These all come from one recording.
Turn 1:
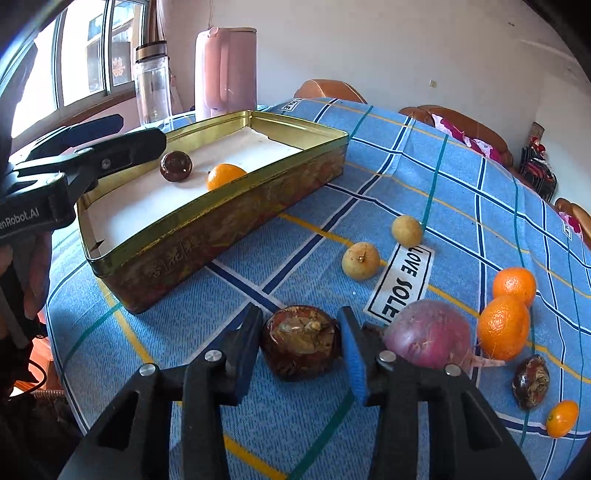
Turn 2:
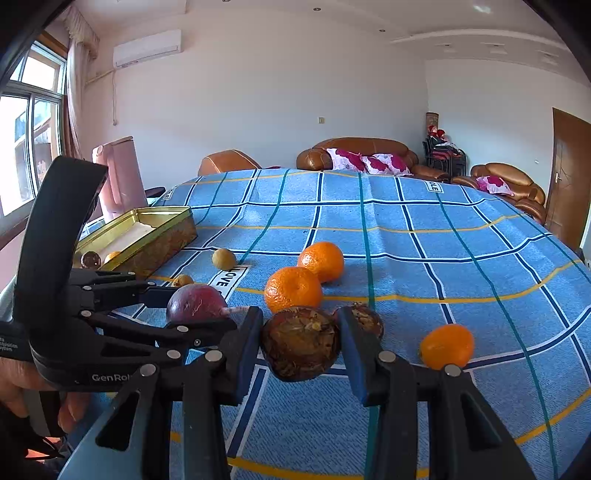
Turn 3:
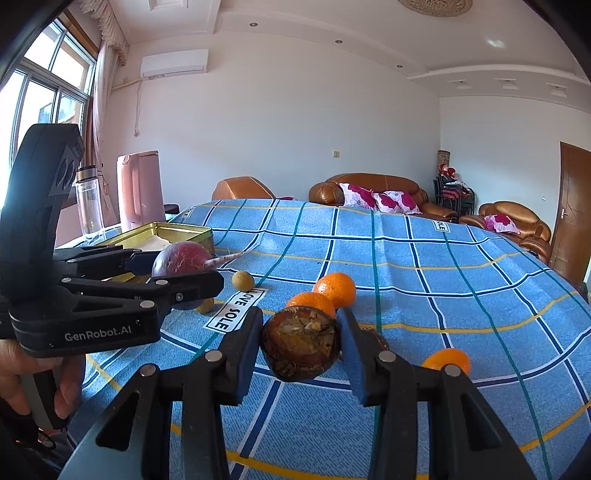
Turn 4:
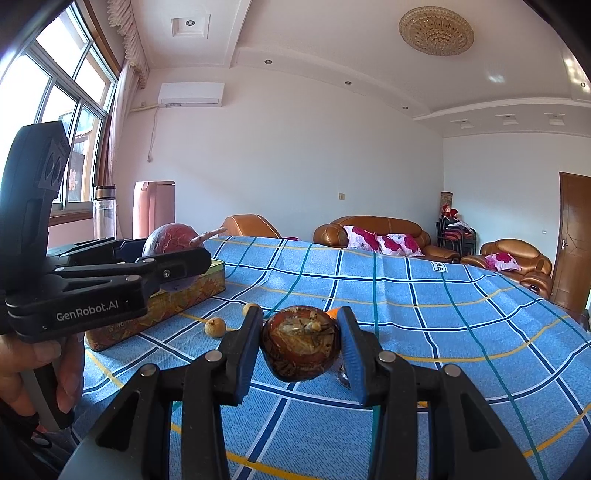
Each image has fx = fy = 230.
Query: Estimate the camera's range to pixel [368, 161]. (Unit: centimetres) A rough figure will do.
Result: 310
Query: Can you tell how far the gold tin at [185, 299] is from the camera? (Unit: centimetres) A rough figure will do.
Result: 31
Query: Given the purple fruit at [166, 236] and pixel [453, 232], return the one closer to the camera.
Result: purple fruit at [166, 236]
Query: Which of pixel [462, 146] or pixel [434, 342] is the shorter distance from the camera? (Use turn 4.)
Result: pixel [434, 342]
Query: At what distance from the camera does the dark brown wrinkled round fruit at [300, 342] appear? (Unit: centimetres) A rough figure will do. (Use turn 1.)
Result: 10
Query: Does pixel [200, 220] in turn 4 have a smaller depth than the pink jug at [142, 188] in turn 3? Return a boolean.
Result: false
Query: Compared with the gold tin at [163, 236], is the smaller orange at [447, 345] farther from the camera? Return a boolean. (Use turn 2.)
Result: false
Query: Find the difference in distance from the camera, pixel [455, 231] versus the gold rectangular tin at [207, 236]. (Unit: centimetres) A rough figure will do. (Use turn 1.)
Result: 6
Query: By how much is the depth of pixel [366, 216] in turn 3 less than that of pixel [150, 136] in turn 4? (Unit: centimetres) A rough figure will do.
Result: 151
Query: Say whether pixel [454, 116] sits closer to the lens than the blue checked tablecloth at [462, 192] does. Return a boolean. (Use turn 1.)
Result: false
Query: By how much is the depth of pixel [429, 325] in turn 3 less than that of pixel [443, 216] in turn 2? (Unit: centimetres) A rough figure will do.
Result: 12
